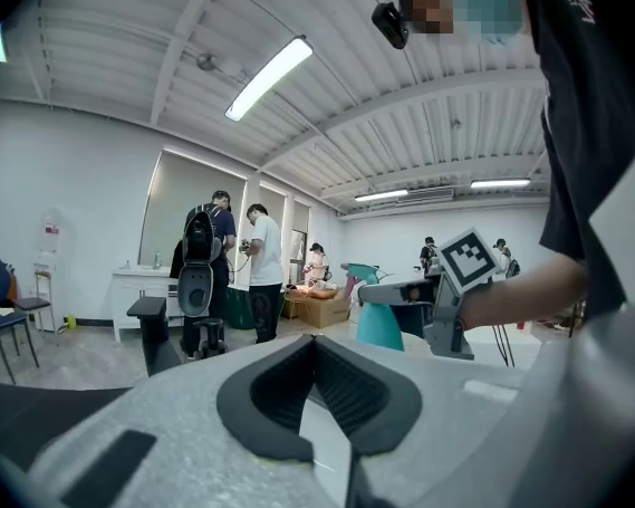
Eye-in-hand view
depth at pixel (397, 246): 14.4 ft.
distance camera to pixel (172, 329): 5.3 ft.
depth to the bottle seen at (379, 316): 0.8 ft.
